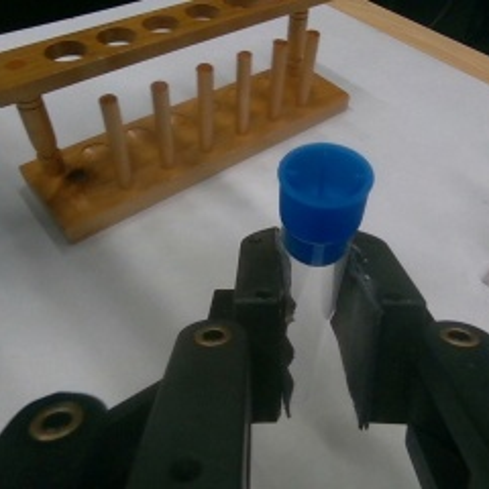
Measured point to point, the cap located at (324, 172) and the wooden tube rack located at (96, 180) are 0.239 m apart.
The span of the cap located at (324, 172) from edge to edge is 0.013 m.
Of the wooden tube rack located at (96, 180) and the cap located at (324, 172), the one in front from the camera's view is the cap.
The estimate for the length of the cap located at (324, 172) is 0.019 m.
